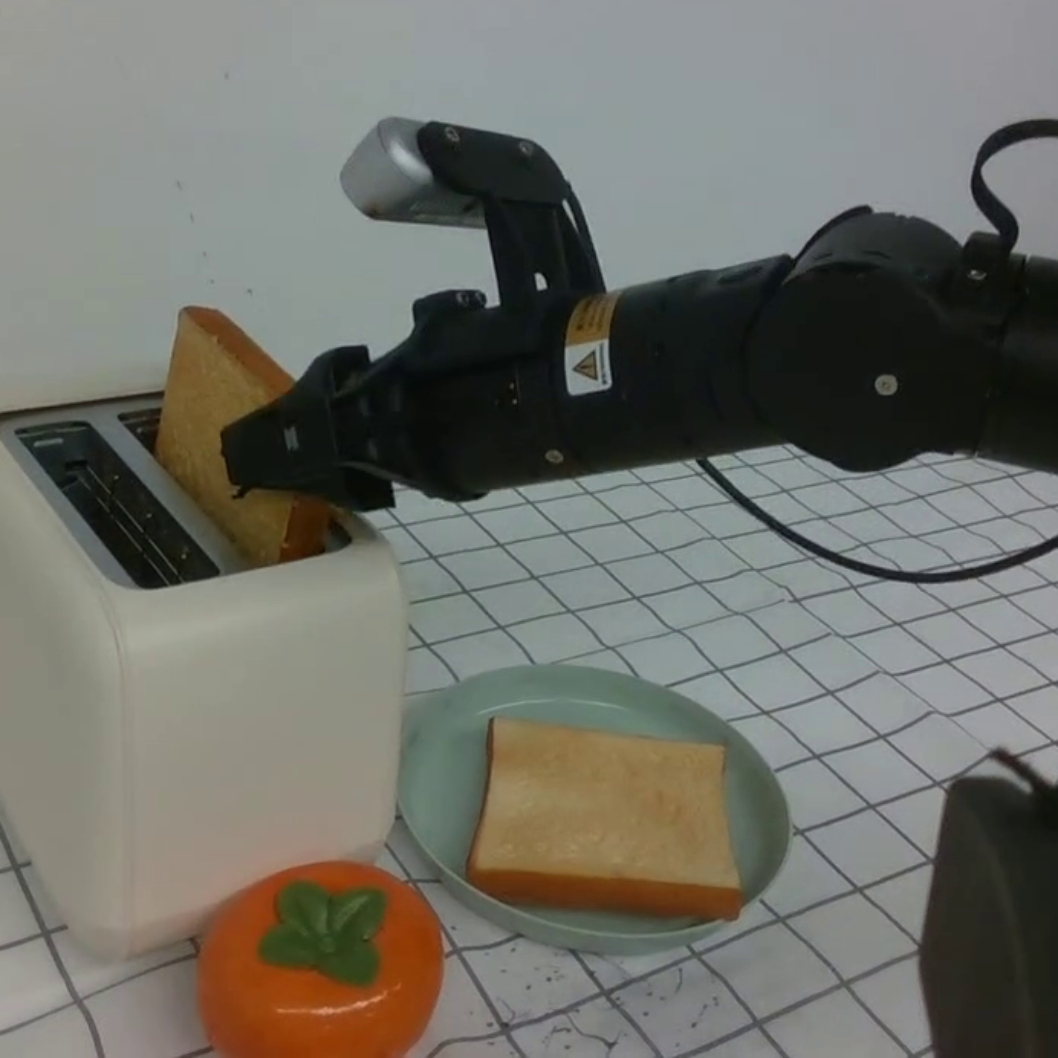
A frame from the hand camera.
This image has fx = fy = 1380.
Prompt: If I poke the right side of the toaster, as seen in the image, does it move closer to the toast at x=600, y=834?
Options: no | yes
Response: no

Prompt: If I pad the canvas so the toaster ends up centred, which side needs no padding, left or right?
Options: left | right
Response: right

